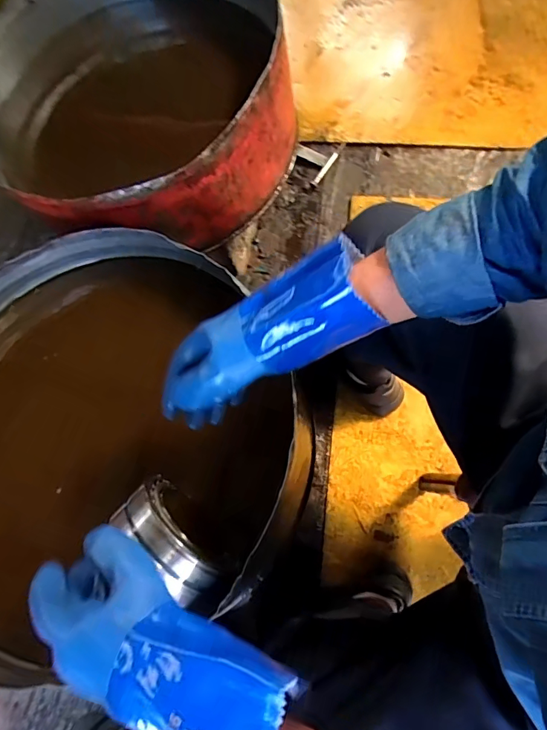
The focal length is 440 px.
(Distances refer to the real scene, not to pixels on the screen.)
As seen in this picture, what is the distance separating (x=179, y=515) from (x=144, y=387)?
20.3 centimetres

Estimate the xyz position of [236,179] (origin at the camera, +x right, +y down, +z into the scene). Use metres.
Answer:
(-0.056, -0.298, 0.725)

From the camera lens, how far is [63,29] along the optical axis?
0.861 m

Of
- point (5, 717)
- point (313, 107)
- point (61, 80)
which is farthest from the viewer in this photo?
point (313, 107)

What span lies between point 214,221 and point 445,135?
57.6 centimetres

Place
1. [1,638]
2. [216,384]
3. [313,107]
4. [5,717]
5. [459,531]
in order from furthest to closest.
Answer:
[313,107] → [5,717] → [1,638] → [459,531] → [216,384]

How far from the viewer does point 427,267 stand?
1.118 feet

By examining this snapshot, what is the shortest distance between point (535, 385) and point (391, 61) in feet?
3.096

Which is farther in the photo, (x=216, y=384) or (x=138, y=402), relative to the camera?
(x=138, y=402)

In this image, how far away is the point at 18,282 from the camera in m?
0.682

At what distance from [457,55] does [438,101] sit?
102 mm

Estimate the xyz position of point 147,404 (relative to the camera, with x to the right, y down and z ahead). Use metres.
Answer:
(-0.192, 0.062, 0.706)

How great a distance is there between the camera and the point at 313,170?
1.012m

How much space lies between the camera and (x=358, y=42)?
3.434 feet

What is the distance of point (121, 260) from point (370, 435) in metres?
0.537

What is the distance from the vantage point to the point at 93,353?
69.0 cm

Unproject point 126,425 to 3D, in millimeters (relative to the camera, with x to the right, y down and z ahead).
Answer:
(-223, 94, 700)

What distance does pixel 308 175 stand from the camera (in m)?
1.015

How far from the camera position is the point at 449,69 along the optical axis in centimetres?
97.9

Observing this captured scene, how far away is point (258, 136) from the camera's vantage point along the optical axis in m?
0.714

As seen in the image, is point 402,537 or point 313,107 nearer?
point 402,537

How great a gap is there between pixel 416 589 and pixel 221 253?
706 millimetres

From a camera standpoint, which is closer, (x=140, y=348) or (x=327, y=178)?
(x=140, y=348)
